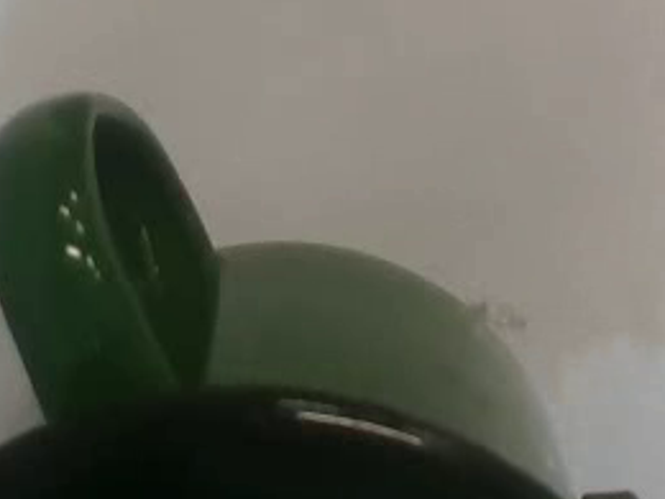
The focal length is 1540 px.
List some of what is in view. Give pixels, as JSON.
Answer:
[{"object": "green mug", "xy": [328, 374]}]

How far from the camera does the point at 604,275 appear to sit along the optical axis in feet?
0.859

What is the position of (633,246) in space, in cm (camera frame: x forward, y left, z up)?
(26.1, -5.0, 0.0)

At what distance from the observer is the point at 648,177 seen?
0.858 feet

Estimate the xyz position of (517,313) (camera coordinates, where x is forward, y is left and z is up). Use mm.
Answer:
(264, -32, -11)

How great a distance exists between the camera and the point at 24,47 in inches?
11.14

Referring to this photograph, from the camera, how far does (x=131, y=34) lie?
279 millimetres

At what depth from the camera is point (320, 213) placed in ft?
0.890

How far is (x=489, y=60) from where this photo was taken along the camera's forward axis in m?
0.267

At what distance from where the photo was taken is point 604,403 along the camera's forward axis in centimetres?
26.1

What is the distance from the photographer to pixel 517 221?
265 mm
